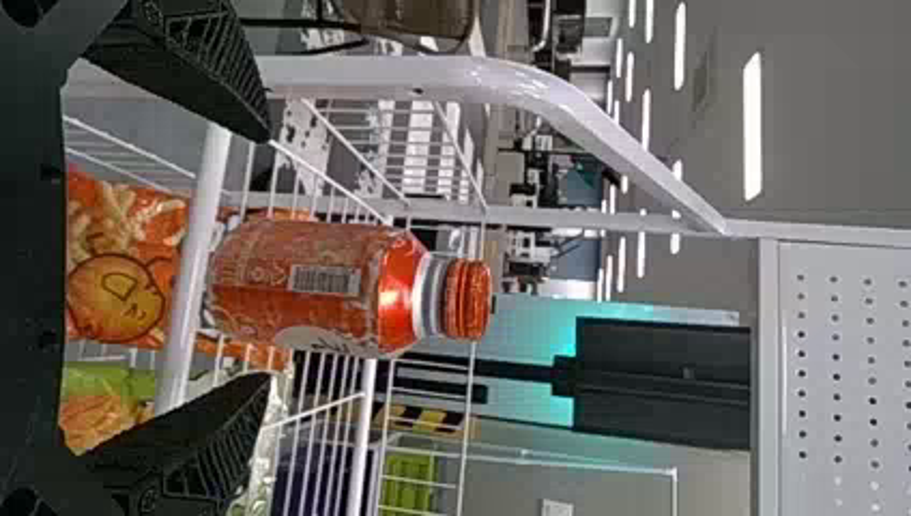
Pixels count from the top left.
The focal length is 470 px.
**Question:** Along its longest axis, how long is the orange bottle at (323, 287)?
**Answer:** about 13.0 centimeters

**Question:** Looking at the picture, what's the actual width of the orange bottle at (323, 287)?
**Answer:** about 5.7 centimeters

